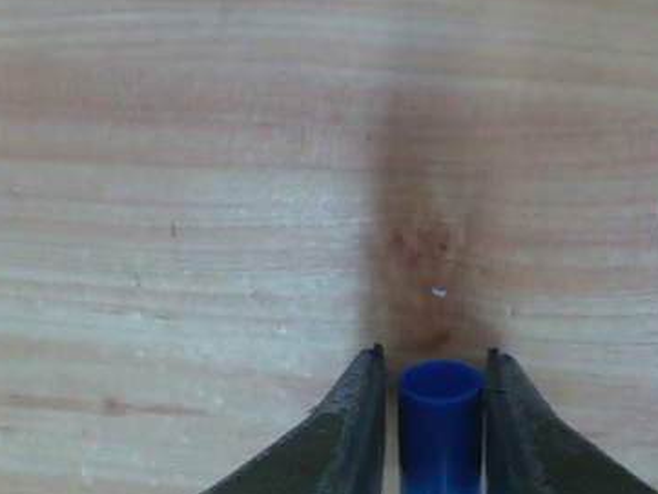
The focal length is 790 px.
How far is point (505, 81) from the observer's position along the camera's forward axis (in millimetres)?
137

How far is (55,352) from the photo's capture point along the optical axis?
0.16 metres

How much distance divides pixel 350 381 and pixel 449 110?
0.169 feet

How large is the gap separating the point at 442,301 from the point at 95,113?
72 millimetres

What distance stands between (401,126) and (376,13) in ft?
0.07

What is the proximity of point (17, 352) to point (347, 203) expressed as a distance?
0.241 feet

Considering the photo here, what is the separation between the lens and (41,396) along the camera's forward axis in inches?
6.57

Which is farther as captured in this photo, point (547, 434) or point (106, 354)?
point (106, 354)

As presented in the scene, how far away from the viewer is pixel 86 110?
152mm

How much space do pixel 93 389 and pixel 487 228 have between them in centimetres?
8.5

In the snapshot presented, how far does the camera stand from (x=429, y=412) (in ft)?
0.42

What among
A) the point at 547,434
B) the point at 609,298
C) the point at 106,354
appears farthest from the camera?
the point at 106,354

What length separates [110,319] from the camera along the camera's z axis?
6.31 inches

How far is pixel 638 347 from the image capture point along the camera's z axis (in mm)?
142

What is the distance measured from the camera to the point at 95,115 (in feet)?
0.50

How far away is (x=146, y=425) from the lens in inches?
6.46

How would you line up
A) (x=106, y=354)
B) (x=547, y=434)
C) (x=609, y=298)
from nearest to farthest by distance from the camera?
(x=547, y=434) → (x=609, y=298) → (x=106, y=354)

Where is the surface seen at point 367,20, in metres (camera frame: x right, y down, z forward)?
(0.007, -0.039, 0.139)

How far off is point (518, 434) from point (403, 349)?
0.05 metres

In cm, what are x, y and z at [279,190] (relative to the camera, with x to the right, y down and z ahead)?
(-0.8, -1.0, 14.9)

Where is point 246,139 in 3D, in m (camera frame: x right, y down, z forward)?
(-0.014, -0.019, 0.148)

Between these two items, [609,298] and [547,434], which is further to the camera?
[609,298]

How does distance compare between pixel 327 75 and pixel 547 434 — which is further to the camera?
pixel 327 75
